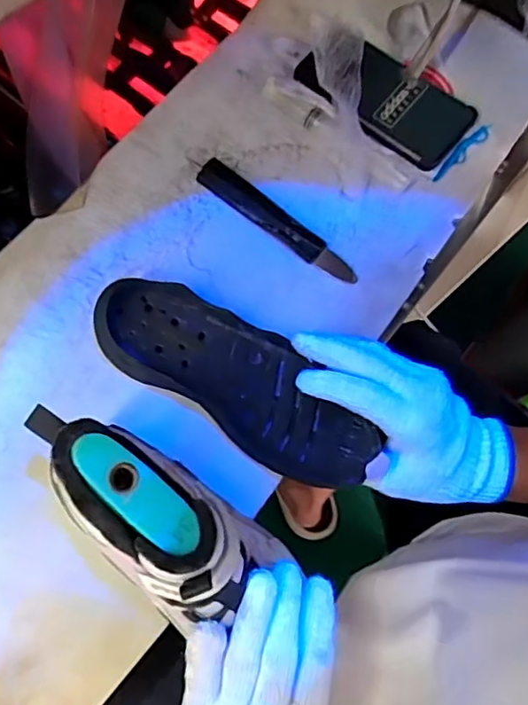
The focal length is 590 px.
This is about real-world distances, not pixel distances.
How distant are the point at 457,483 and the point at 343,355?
0.420 feet

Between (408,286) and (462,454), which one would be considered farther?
(408,286)

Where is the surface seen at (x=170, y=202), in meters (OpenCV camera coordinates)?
(-0.088, -0.139, 0.528)

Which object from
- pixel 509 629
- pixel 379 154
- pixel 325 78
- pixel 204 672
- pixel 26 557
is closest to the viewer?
pixel 509 629

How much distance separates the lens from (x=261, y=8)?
613 millimetres

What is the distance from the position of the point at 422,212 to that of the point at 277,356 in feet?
0.69

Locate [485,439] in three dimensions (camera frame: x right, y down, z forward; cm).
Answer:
(16.5, 6.5, 48.4)

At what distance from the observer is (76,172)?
491 mm

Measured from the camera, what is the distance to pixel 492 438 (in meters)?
0.49

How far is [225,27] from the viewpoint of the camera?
2.230ft

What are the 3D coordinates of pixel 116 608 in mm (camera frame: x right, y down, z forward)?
(-105, 177, 405)

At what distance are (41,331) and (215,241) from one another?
173 mm

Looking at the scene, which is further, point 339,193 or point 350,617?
point 339,193

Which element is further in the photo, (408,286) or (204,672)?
(408,286)

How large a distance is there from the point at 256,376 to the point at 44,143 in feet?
0.84

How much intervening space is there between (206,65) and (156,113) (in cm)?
9.0

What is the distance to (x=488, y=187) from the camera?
24.31 inches

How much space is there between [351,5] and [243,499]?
1.614 ft

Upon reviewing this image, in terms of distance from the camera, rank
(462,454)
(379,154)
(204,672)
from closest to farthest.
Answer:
1. (204,672)
2. (462,454)
3. (379,154)

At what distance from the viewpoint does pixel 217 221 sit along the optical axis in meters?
0.53

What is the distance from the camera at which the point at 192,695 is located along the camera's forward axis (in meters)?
0.36

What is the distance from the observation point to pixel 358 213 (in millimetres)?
550

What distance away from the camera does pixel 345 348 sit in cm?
45.1
